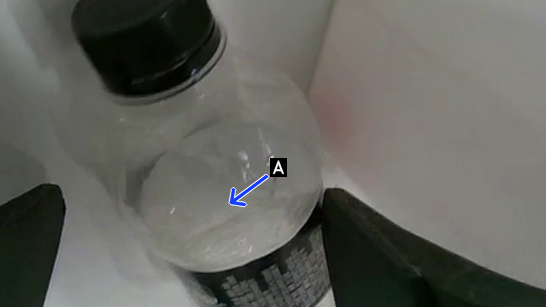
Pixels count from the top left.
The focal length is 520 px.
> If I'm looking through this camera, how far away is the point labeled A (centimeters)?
13.1 centimeters.
